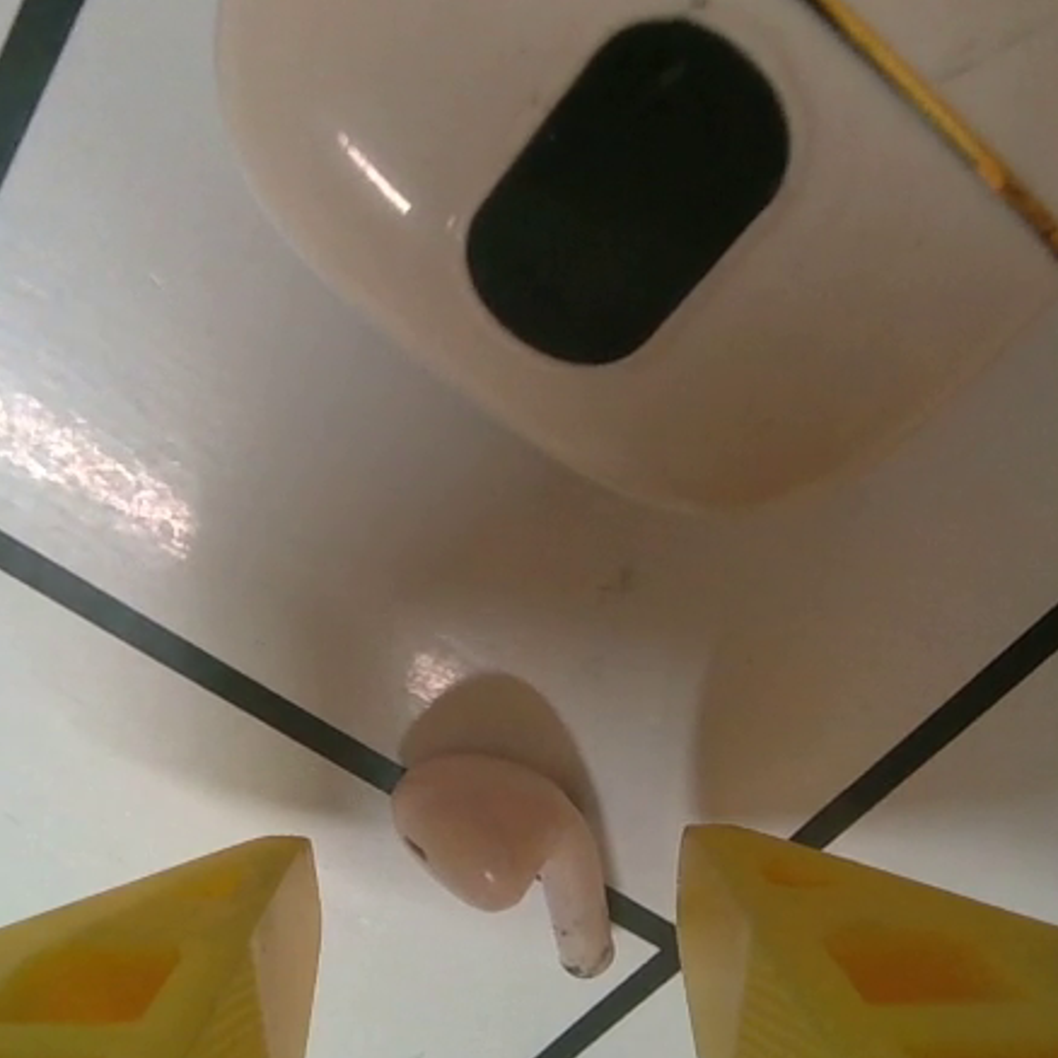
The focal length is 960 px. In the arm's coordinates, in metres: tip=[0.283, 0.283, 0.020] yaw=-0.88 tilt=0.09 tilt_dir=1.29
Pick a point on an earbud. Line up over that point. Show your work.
Earbud: at (491, 827)
Spot straight below the gripper: (494, 868)
Offset right in the picture ≈ 0.000 m
Offset up in the picture ≈ 0.004 m
Picture right, in the arm's axes = (cos(yaw), sin(yaw)) = (cos(-0.88), sin(-0.88)) = (0.637, -0.771)
Picture up, in the arm's axes = (-sin(yaw), cos(yaw)) = (0.771, 0.637)
Move = offset right · picture right + offset up · picture up = 0.000 · (0.637, -0.771) + 0.004 · (0.771, 0.637) = (0.003, 0.003) m
New position = tip + move = (0.283, 0.283) + (0.003, 0.003) = (0.286, 0.286) m
Distance to move = √(0.003² + 0.003²) = 0.004 m
Lined up already (within 0.02 m)? 0.004 < 0.02, so yes
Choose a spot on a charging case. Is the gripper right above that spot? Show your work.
Charging case: at (670, 194)
Spot straight below the gripper: (494, 868)
Offset right in the picture ≈ 0.012 m
Offset up in the picture ≈ 0.064 m
Picture right, in the arm's axes = (cos(yaw), sin(yaw)) = (cos(-0.88), sin(-0.88)) = (0.637, -0.771)
Picture up, in the arm's axes = (-sin(yaw), cos(yaw)) = (0.771, 0.637)
Move = offset right · picture right + offset up · picture up = 0.012 · (0.637, -0.771) + 0.064 · (0.771, 0.637) = (0.057, 0.032) m
New position = tip + move = (0.283, 0.283) + (0.057, 0.032) = (0.340, 0.315) m
Distance to move = √(0.057² + 0.032²) = 0.065 m
Lined up (within 0.02 m)? 0.065 ≥ 0.02, so no
